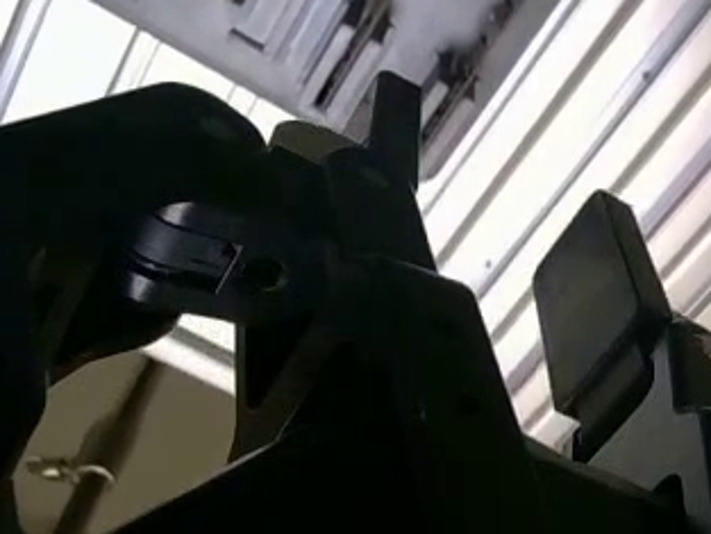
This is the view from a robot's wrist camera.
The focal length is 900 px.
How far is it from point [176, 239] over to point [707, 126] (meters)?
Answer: 0.271 meters
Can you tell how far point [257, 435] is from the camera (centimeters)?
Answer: 10.2 centimeters
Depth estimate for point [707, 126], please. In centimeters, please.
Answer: 31.6 centimeters
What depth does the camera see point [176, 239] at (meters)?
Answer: 0.095 meters
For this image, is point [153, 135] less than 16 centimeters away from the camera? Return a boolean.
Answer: true
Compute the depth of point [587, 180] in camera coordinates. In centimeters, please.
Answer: 33.5 centimeters
